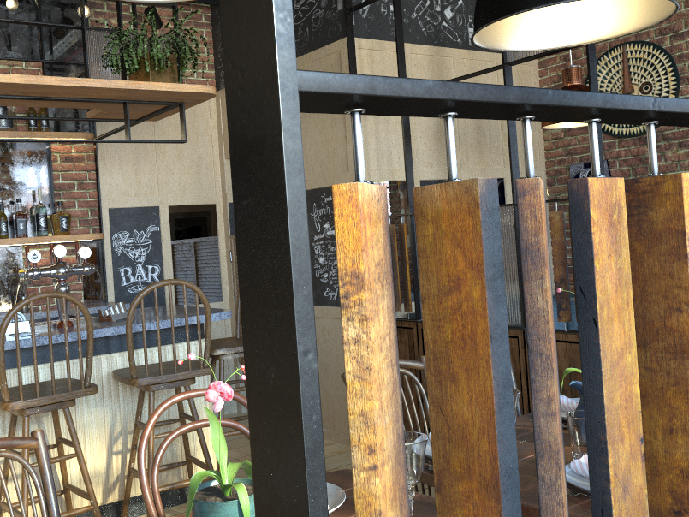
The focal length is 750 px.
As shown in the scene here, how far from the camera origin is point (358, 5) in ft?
14.5

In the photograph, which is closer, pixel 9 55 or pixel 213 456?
pixel 213 456

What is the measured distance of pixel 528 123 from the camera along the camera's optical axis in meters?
0.50

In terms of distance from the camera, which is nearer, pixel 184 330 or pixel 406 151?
pixel 184 330

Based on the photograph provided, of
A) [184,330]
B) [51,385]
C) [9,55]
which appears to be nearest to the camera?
[51,385]

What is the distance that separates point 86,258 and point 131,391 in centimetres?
72

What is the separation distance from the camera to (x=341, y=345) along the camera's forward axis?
4813mm

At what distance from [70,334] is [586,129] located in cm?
372

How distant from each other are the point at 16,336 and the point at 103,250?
2296 mm

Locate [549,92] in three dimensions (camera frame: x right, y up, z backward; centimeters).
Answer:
(13, 10, -47)

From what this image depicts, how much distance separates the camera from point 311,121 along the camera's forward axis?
16.0 feet

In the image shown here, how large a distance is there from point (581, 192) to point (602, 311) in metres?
0.08

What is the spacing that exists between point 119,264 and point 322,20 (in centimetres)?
224

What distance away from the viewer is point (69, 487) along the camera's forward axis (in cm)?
340

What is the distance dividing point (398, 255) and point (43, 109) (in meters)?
2.58

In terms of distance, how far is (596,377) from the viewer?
0.53 metres

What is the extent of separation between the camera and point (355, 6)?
14.5 ft

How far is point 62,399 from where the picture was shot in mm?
3116

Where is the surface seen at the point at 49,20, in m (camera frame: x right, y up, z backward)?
(-2.06, 1.66, -5.05)

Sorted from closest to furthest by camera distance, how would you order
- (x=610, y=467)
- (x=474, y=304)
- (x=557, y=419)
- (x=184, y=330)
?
(x=474, y=304)
(x=557, y=419)
(x=610, y=467)
(x=184, y=330)

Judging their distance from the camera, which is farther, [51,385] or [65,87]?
[65,87]

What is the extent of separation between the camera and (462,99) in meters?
0.42

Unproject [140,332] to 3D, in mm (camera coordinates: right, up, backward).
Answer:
(-1036, -377, -3788)
